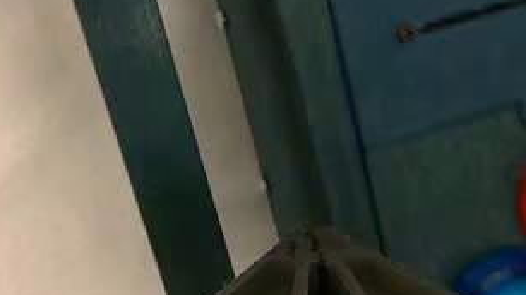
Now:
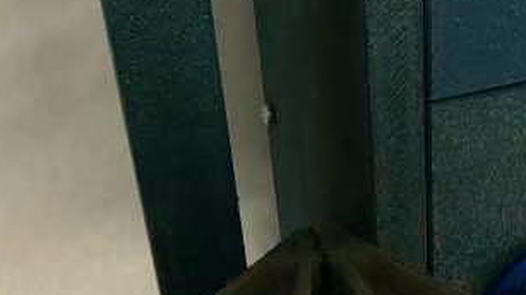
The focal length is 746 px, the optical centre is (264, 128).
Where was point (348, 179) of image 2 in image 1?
moved
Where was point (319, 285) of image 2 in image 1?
on the gripper
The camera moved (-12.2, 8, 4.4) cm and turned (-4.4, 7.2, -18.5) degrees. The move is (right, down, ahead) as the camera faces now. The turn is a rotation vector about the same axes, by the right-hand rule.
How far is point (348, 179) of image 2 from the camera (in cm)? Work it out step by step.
In image 1: it moved, so can't triangulate
Depth by eye ≈ 13.2 cm
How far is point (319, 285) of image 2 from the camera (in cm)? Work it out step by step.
In image 1: it moves with the camera, so can't triangulate
Depth by eye ≈ 11.8 cm
